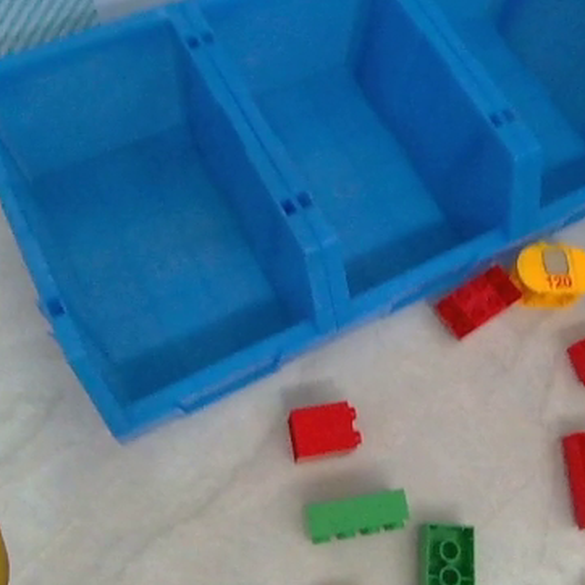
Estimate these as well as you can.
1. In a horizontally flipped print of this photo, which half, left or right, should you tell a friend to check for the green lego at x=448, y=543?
left
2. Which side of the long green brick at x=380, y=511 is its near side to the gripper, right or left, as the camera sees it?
left
